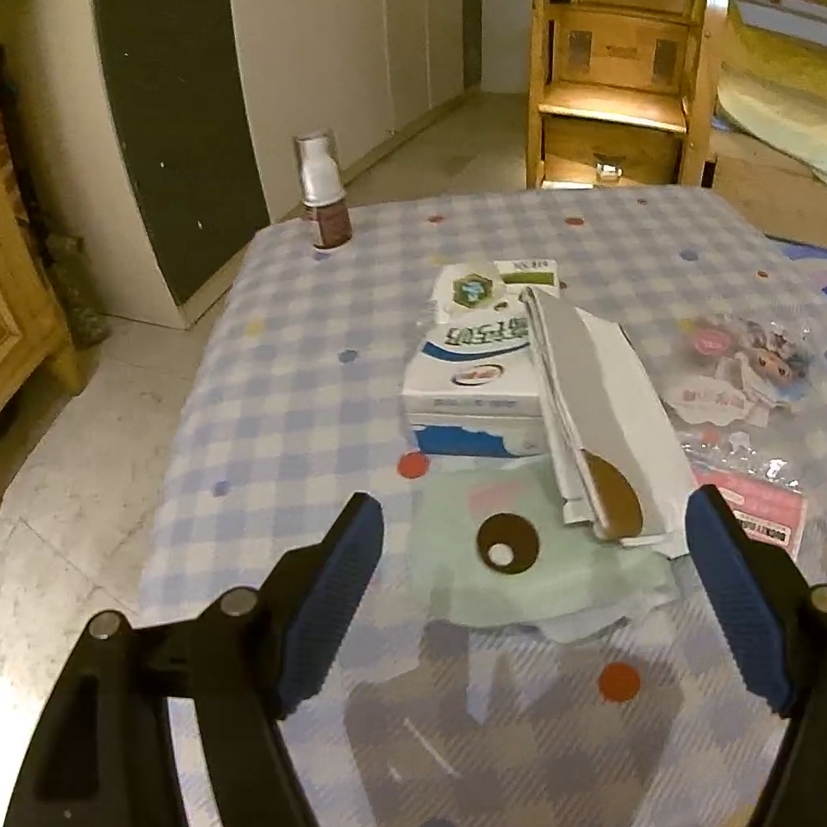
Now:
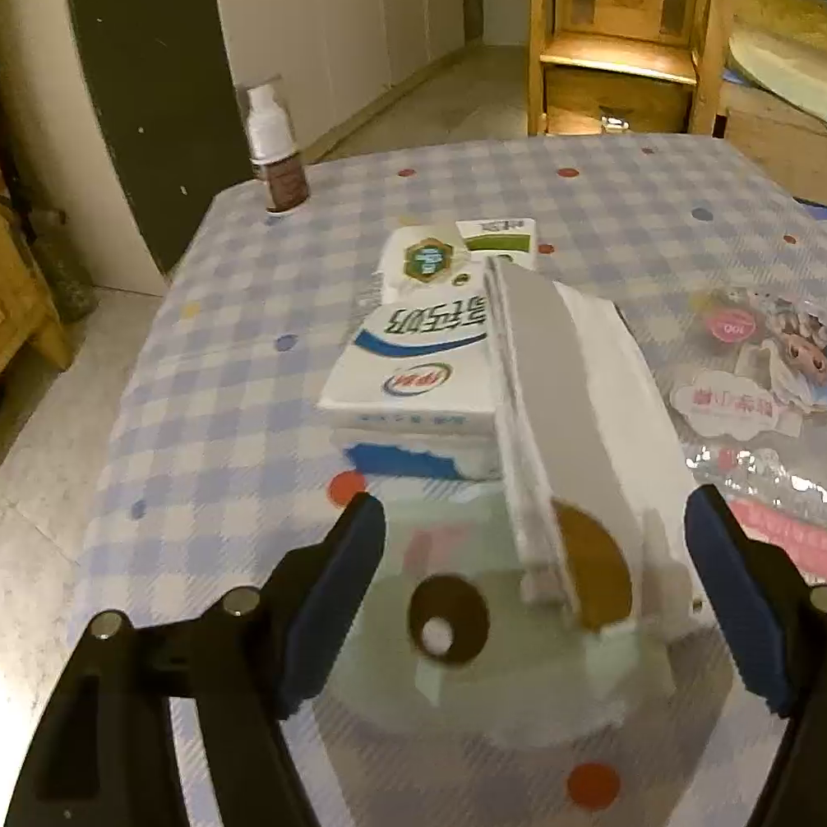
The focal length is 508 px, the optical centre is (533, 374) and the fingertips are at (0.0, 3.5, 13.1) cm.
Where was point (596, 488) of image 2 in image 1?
[614, 448]
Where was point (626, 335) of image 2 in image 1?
[629, 349]
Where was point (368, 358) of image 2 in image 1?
[435, 362]
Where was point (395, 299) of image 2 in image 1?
[447, 321]
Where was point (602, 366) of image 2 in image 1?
[613, 369]
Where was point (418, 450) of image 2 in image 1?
[476, 430]
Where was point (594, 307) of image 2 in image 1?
[606, 327]
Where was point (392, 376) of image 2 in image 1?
[457, 373]
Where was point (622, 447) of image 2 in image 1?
[630, 424]
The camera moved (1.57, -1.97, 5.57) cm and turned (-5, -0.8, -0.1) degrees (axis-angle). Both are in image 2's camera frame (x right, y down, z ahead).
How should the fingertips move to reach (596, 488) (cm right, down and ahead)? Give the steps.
In image 1: (614, 448)
Lens distortion: small
Without the rotation = (614, 448) rotated by (5, 0.8, 0.1) degrees = (620, 403)
Shift in y = 403 - 488 = -85 px
Pixels from centre = 403 - 374 = 29 px
Depth = (focal length * move down - pixels from centre * move ahead) / shift = (508 * (-1.97) - 29 * 5.57) / (-85) = (-1000.76 - 161.53) / (-85) = -1162.29 / (-85) = 13.7 cm
Right of the camera = (x - centre x) * depth / focal length = (596 - 533) * 13.7 / 508 = 1.7 cm
Down from the camera = (y - centre y) * depth / focal length = (488 - 374) * 13.7 / 508 = 3.1 cm
From the fingertips = (right, down, depth) - fingertips = (1.7, 3.1, 13.7) - (0.0, 3.5, 13.1) = (1.7, -0.4, 0.6) cm
Would closing now pinch that exact spot? maybe
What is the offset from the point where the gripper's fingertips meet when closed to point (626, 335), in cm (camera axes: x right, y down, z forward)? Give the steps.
In image 1: (629, 349)
Lens distortion: small
Without the rotation = (629, 349) rotated by (5, 0.8, 0.1) degrees = (637, 304)
Shift in y = 304 - 335 = -31 px
Pixels from centre = 304 - 374 = -70 px
Depth = (focal length * move down - pixels from centre * move ahead) / shift = (508 * (-1.97) - (-70) * 5.57) / (-31) = (-1000.76 - (-389.9)) / (-31) = -610.86 / (-31) = 19.7 cm
Right of the camera = (x - centre x) * depth / focal length = (626 - 533) * 19.7 / 508 = 3.6 cm
Down from the camera = (y - centre y) * depth / focal length = (335 - 374) * 19.7 / 508 = -1.5 cm
From the fingertips = (right, down, depth) - fingertips = (3.6, -1.5, 19.7) - (0.0, 3.5, 13.1) = (3.6, -5.0, 6.6) cm
Would closing now pinch that exact spot? no
